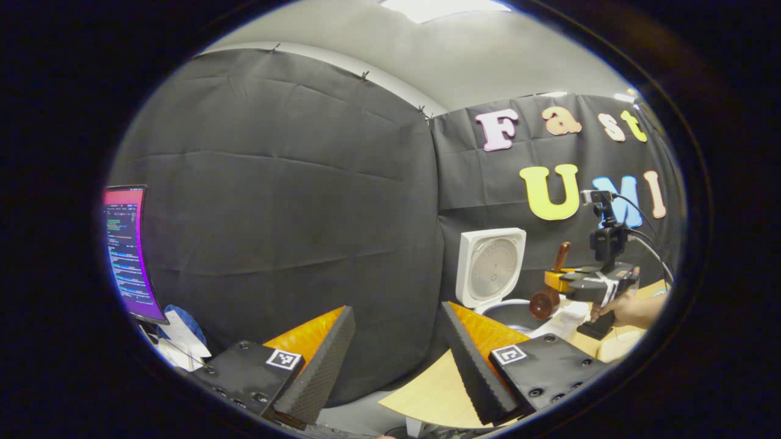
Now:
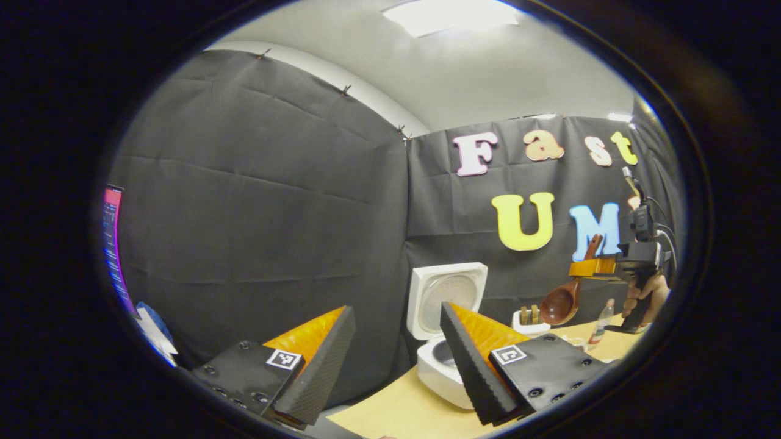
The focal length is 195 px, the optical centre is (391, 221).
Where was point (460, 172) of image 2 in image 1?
[486, 147]
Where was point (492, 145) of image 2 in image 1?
[513, 121]
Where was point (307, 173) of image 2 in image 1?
[341, 154]
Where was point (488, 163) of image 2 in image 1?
[512, 138]
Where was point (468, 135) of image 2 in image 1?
[489, 112]
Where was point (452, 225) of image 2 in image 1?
[484, 197]
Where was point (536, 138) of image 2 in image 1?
[553, 113]
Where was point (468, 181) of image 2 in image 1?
[494, 155]
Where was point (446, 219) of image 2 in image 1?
[478, 191]
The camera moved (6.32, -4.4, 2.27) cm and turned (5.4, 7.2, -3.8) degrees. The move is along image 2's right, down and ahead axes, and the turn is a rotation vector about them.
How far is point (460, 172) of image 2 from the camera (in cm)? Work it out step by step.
Same point in image 1: (486, 147)
Lens distortion: too large to triangulate
Depth ≈ 120.4 cm
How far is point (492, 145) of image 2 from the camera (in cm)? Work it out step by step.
Same point in image 1: (513, 121)
Lens distortion: too large to triangulate
Depth ≈ 110.3 cm
